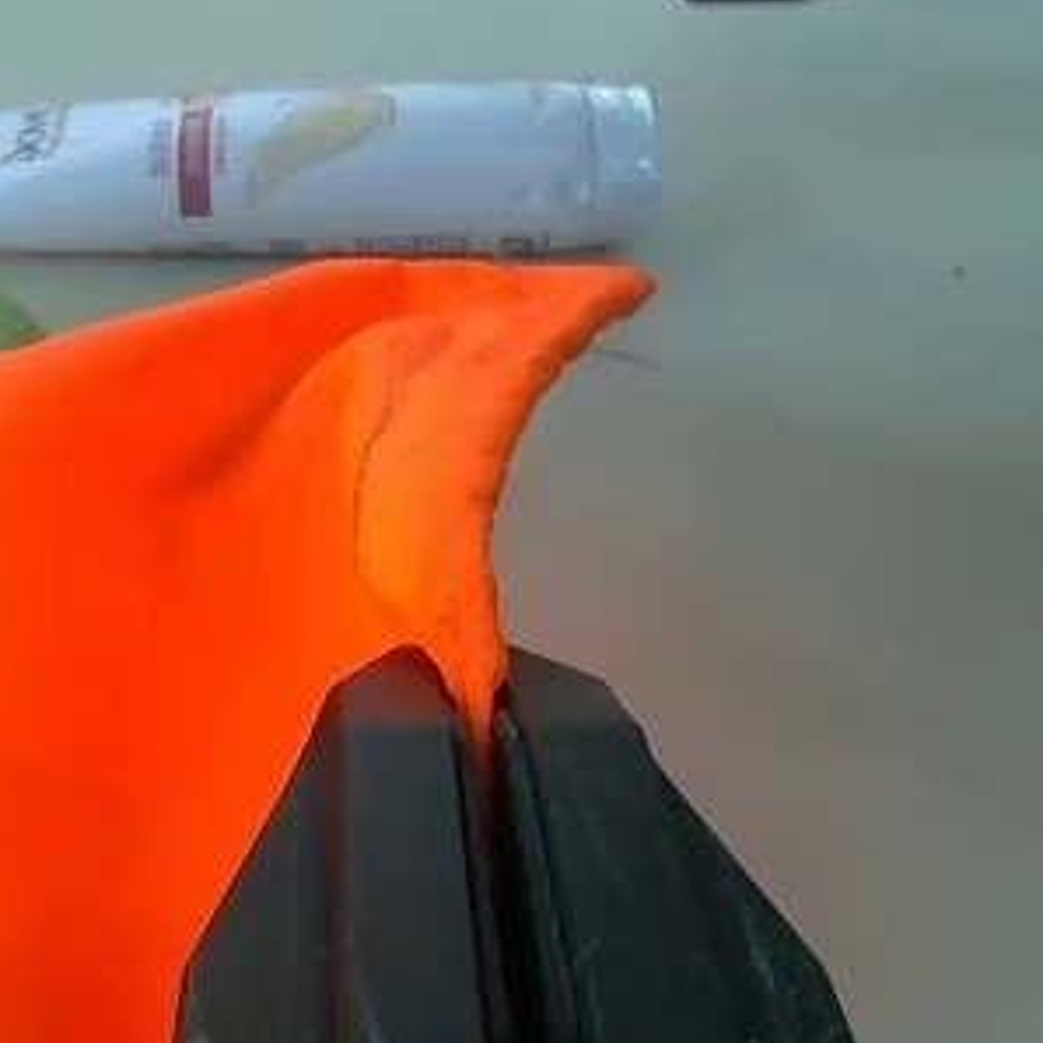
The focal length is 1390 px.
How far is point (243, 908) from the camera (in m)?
0.07
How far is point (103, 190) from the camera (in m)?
0.28
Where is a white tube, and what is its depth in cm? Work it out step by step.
Location: (407, 169)
Opposite edges: (262, 92), (262, 250)
Span in pixels = 250 - 92 = 158 px
Actual span: about 3.3 cm
Distance = focal length * actual span / span in pixels = 1390 * 3.3 / 158 = 29.0 cm
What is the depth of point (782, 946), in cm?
6.8
